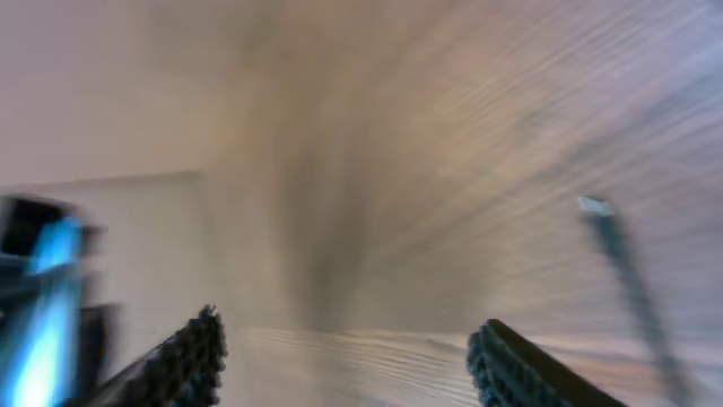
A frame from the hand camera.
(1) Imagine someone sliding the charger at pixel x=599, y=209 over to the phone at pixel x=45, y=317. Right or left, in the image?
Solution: left
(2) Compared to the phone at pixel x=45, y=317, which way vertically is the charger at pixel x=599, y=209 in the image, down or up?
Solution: up
